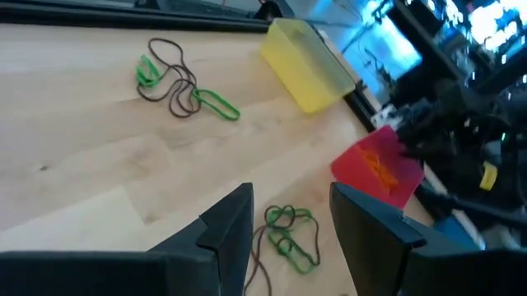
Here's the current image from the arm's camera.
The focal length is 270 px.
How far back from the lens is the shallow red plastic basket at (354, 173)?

43.7 centimeters

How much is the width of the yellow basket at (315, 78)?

18.4 centimeters

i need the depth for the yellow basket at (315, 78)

48.5 centimeters

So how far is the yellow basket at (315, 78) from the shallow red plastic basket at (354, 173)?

18.3 centimeters

